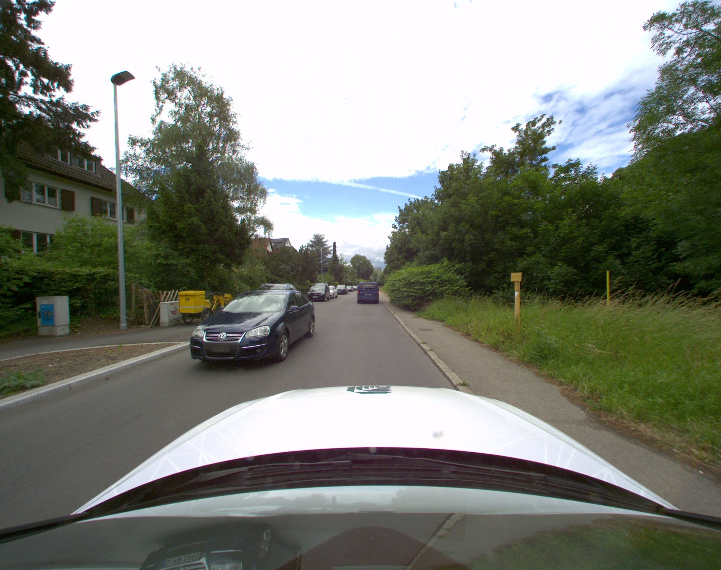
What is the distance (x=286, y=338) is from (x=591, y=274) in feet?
42.3

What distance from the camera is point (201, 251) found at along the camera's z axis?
1213 centimetres

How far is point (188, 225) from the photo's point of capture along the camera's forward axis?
11.6 m

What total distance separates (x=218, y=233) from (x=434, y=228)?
13.0m

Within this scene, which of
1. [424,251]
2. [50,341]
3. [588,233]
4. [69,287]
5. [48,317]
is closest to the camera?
[50,341]

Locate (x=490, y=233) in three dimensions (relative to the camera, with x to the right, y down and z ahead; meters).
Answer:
(7.13, -2.80, 15.41)

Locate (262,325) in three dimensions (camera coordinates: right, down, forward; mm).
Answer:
(-2107, 851, 5526)

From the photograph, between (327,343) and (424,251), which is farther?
(424,251)

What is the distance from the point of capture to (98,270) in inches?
358

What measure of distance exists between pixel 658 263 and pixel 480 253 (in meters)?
8.07

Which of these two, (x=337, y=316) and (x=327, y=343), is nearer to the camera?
(x=327, y=343)

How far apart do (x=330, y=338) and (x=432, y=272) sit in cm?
911

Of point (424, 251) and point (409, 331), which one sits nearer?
point (409, 331)

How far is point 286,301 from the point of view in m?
7.45

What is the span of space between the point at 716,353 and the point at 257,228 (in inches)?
926

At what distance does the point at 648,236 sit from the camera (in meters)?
11.5

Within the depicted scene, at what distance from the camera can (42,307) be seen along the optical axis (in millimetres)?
9164

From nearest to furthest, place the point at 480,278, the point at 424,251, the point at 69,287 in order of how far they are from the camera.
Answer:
the point at 69,287 < the point at 480,278 < the point at 424,251

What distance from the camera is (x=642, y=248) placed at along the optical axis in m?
11.5

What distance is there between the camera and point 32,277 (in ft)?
28.5

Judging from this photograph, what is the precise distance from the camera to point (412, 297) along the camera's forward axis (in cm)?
1415

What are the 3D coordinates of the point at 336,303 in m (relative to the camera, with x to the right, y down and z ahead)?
(-2.57, 1.73, 23.97)

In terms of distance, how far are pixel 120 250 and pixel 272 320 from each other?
354 inches
